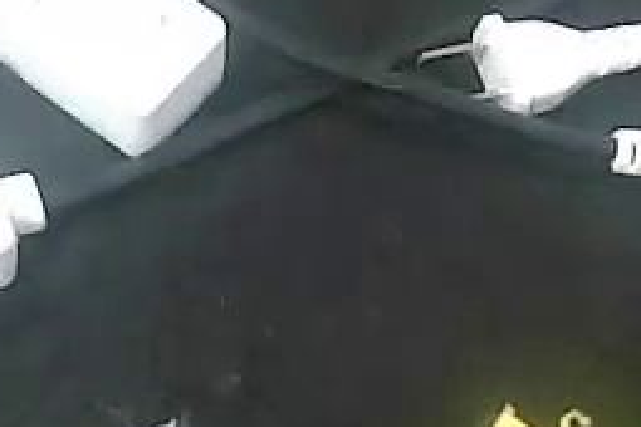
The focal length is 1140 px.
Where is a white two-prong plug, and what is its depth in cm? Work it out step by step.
Position in the image: (531, 64)
Edges: (535, 115), (541, 22)
Apparent size = sqrt((541 - 535)^2 + (115 - 22)^2) = 93 px
Physical size ≈ 2.0 cm
Distance = focal length * physical size / apparent size = 1140 * 2.0 / 93 = 24.5 cm
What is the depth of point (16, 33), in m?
0.224
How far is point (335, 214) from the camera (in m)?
0.232
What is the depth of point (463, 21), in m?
0.251
